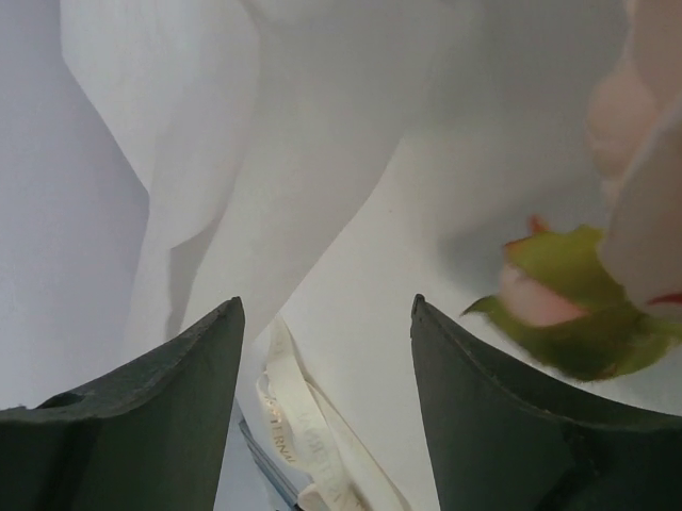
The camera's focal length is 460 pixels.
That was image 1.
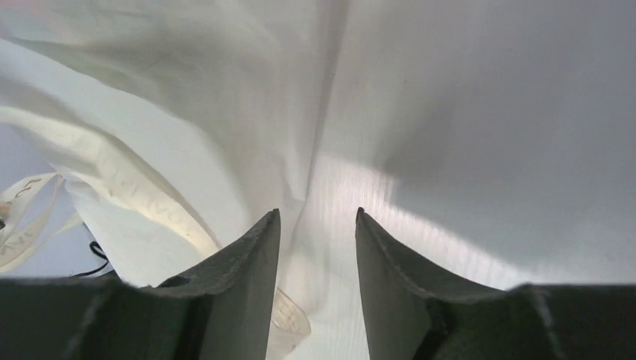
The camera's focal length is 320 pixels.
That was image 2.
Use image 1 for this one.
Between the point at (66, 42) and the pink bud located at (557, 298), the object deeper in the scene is the point at (66, 42).
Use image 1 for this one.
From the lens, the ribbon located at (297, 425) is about 37.3 cm away.
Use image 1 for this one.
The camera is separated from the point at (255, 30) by 19.3 cm.
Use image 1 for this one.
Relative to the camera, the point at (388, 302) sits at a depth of 19.3 cm.
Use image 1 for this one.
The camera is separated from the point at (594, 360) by 10.1 cm.
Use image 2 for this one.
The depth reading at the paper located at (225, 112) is 20.1 cm.
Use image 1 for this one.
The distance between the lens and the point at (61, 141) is 57.7 cm.
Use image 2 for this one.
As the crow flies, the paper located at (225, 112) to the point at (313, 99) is 6.6 cm.
